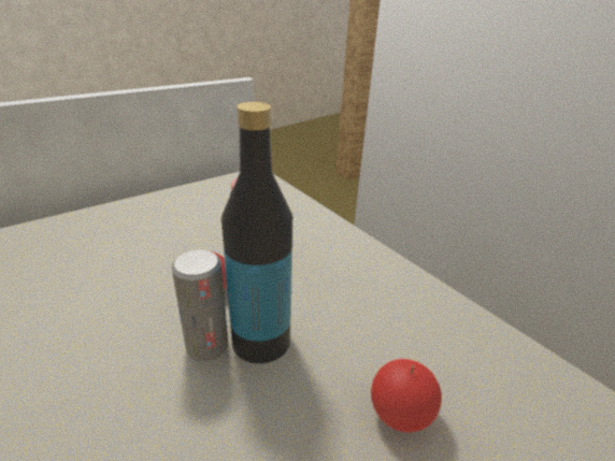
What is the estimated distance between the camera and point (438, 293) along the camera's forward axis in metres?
0.629

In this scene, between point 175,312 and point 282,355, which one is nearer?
point 282,355

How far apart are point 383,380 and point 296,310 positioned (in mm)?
198

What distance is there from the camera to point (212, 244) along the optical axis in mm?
721

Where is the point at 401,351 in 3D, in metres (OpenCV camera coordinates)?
(0.122, 0.157, 0.526)

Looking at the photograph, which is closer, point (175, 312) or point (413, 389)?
point (413, 389)

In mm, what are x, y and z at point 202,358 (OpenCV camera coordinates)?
(-126, 154, 495)

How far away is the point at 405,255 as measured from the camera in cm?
121.7

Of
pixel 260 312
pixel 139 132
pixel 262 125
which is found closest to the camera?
pixel 262 125

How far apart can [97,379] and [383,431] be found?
32.8 centimetres

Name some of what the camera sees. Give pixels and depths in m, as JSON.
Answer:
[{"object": "can", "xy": [201, 304], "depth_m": 0.451}, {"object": "bottle", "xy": [257, 246], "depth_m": 0.412}]

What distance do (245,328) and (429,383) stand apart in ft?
0.686

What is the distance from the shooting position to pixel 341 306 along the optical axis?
1.954ft

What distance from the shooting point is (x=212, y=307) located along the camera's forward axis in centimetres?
46.1

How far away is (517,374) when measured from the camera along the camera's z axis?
19.73 inches

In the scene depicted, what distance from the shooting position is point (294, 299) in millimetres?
606

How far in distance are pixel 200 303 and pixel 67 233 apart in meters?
0.423

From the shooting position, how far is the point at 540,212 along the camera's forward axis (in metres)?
0.858
